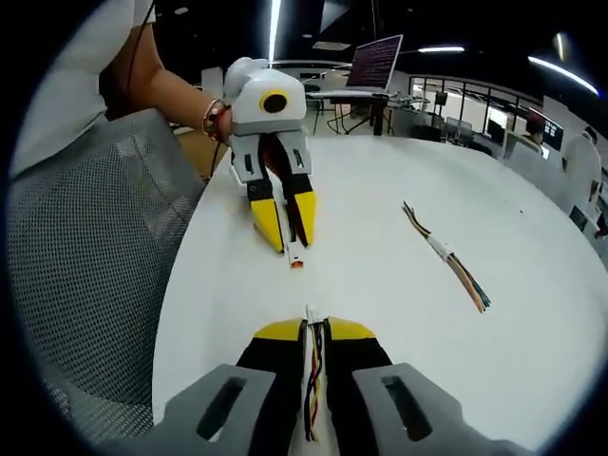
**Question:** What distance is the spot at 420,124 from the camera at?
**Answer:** ~374.2 cm

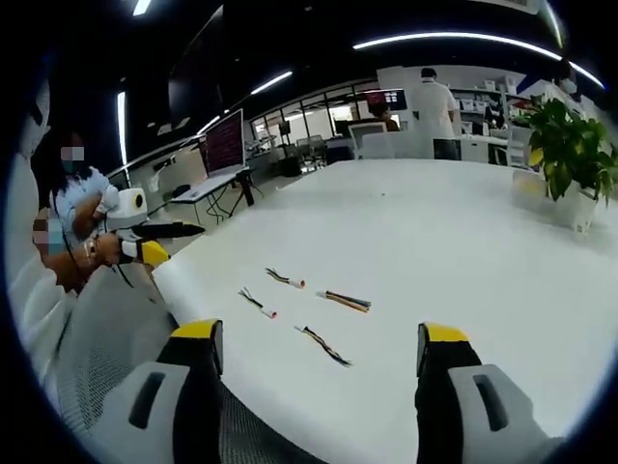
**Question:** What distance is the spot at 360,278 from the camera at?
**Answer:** ~30.0 cm

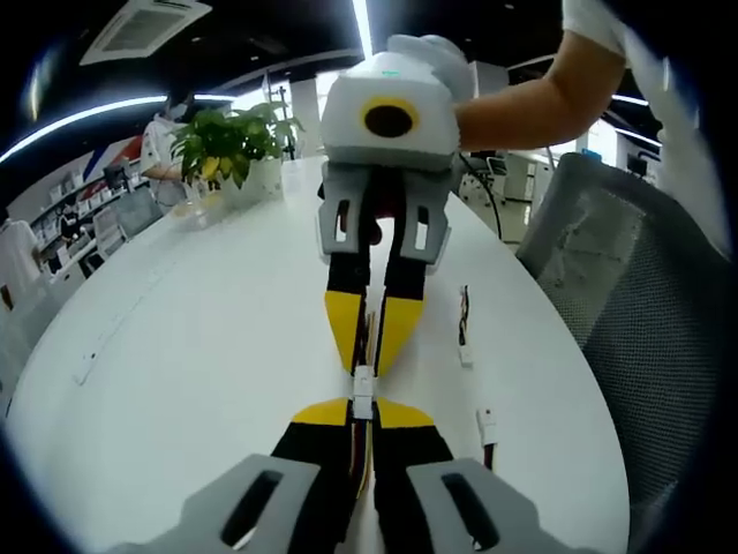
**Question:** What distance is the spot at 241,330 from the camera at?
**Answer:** ~21.2 cm

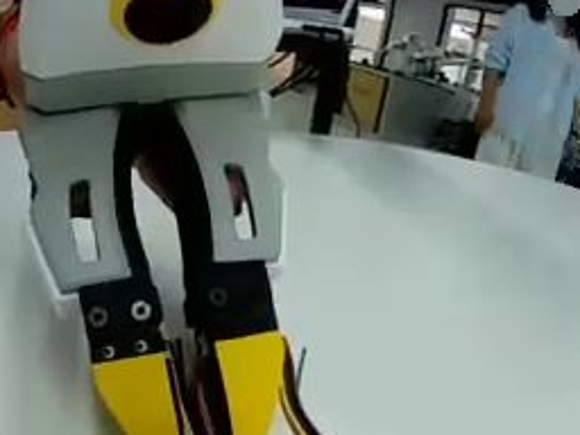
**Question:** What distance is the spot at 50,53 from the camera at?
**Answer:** ~11.3 cm

